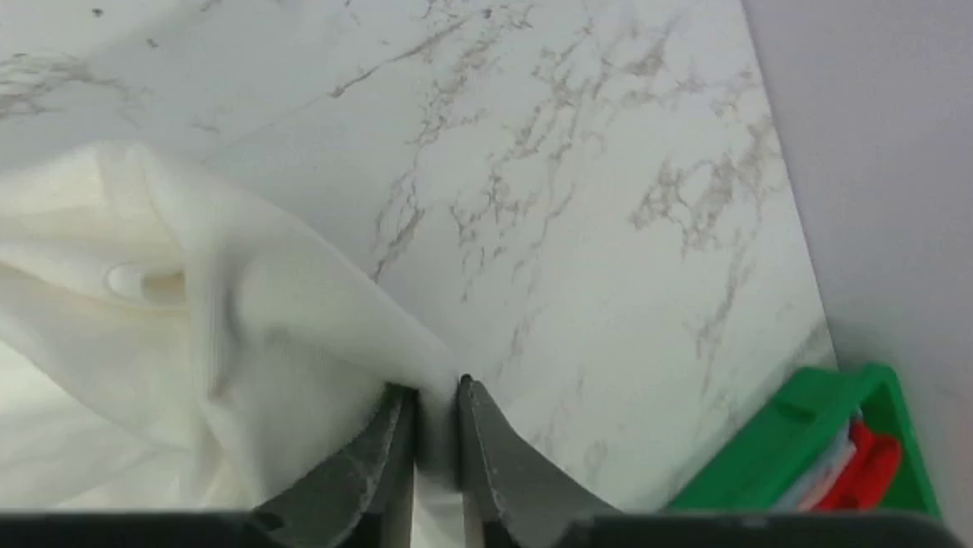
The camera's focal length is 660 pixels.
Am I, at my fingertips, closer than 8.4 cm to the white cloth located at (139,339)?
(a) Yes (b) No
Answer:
b
